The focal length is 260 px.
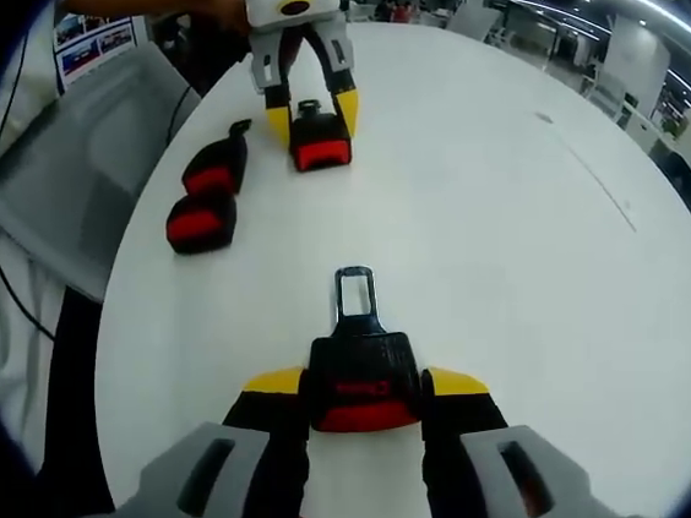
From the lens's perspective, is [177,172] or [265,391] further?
[177,172]

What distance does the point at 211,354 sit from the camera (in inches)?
5.42

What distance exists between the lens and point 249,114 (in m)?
0.32

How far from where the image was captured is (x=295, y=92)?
0.35m

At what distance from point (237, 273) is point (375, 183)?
5.44 inches

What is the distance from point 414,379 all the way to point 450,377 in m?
0.02

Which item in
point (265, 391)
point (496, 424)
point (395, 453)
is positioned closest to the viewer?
point (496, 424)

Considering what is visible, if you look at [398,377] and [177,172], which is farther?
[177,172]

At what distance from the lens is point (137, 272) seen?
173 millimetres

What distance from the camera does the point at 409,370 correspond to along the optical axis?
0.364 feet

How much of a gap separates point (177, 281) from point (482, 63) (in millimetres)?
785

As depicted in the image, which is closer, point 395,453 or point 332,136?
point 395,453

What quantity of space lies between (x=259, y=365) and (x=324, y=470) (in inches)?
2.74

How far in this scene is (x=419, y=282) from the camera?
16.5 cm

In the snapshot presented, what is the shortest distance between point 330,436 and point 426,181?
21.5 cm

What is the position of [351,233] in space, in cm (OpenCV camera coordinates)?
(0.4, -1.9, 19.0)

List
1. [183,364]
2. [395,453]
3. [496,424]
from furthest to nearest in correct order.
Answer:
[183,364] → [395,453] → [496,424]

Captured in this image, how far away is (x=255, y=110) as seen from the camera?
1.080ft

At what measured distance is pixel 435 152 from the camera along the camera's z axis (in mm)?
246

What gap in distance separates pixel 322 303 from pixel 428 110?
0.951ft

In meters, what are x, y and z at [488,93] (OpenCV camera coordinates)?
(0.250, -0.299, 0.344)

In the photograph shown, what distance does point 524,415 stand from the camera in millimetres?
108

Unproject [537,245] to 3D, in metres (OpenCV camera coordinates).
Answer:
(0.167, -0.013, 0.183)
